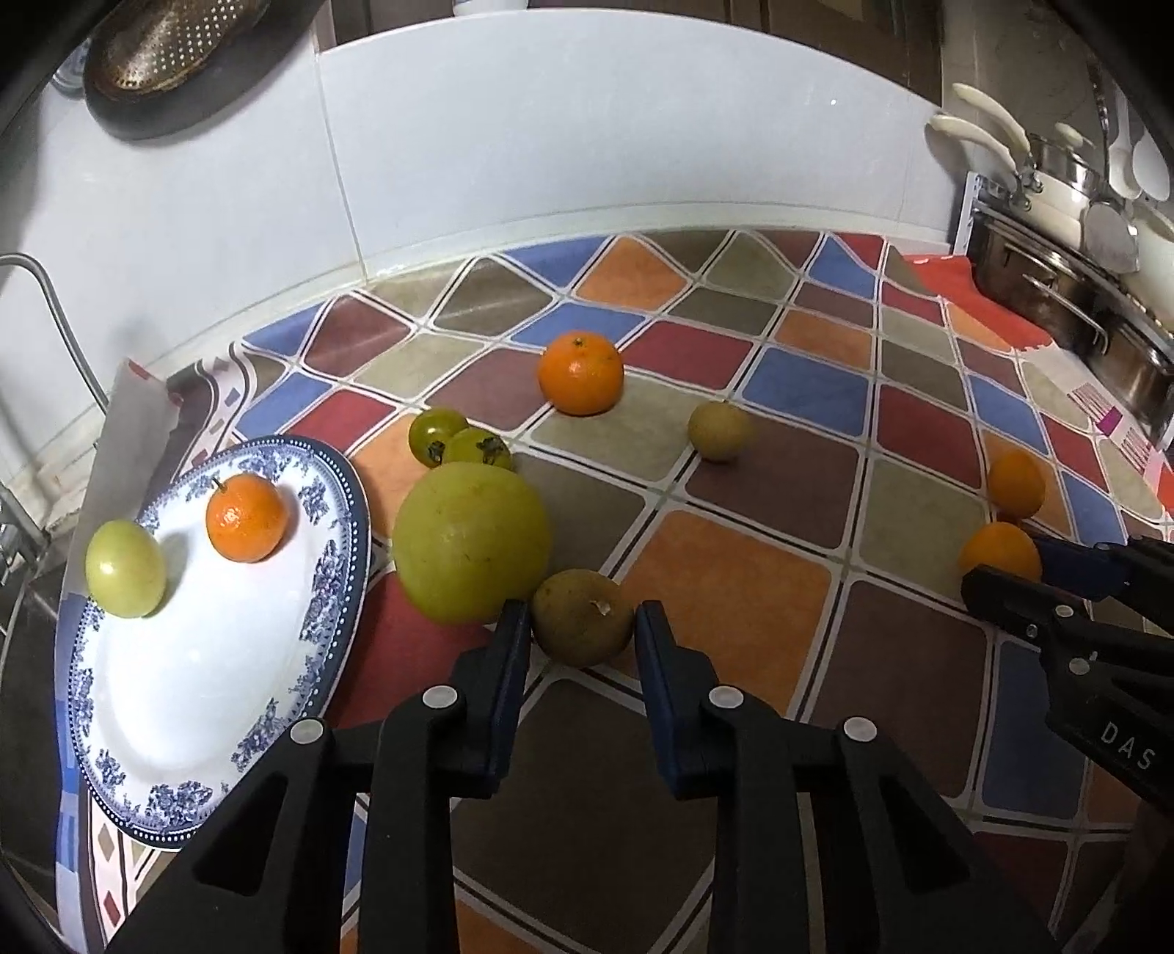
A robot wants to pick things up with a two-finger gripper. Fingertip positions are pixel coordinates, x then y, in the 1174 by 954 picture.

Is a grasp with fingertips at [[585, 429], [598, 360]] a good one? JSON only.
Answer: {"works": true}

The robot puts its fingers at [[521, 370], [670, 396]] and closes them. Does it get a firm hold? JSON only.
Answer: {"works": true}

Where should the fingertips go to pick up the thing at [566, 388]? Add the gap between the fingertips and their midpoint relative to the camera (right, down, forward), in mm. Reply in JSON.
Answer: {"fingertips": [[519, 395], [646, 388]], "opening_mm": 63, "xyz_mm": [0, -53, 217]}

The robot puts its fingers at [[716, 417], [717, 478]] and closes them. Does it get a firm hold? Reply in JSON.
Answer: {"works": true}

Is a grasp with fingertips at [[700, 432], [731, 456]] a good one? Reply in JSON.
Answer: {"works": false, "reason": "too_narrow"}

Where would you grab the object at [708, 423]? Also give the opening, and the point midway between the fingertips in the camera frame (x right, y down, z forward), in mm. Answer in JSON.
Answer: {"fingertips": [[681, 418], [753, 473]], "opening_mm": 45, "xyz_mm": [58, -24, 189]}

